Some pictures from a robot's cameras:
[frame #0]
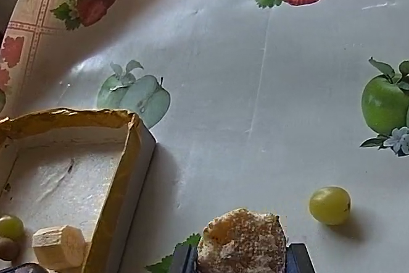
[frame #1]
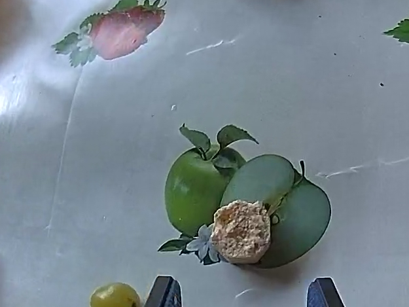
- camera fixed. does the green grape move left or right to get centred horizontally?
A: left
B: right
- B
